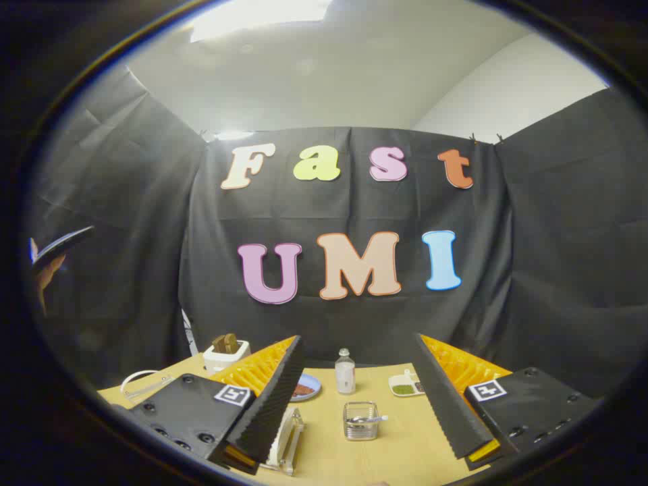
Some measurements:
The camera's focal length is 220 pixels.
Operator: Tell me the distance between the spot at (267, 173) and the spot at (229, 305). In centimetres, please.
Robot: 80.0 centimetres
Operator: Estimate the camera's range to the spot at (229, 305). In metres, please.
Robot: 0.961 metres
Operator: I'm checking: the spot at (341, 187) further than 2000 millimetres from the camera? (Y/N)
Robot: N
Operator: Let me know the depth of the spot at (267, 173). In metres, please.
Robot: 1.141 metres
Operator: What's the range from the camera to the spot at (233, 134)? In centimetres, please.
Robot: 127.2 centimetres
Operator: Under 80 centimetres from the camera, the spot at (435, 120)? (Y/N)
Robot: N
